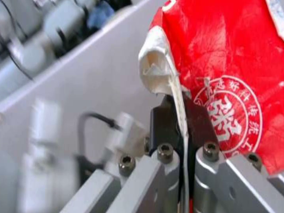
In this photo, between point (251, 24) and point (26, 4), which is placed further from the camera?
point (26, 4)

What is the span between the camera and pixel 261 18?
13.1cm

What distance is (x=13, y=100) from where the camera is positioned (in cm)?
64.8

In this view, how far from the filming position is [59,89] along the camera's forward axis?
2.237 ft

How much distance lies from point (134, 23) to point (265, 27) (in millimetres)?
613

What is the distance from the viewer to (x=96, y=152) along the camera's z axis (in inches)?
32.24

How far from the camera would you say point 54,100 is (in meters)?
0.69

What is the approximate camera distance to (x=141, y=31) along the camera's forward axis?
71.9 centimetres

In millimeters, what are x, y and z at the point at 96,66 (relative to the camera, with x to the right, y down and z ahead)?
(-162, -108, 703)

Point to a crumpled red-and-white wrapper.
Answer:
[252, 76]

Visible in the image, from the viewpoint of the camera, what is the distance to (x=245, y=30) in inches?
5.35

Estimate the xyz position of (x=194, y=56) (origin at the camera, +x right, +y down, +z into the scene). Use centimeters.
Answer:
(4.0, -2.9, 14.4)

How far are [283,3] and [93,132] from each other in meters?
0.74

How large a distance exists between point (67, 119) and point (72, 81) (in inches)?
4.40

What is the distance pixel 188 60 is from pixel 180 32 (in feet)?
0.06

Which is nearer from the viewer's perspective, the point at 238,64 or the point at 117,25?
the point at 238,64

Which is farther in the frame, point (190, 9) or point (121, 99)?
point (121, 99)

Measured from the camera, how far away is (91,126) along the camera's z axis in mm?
772
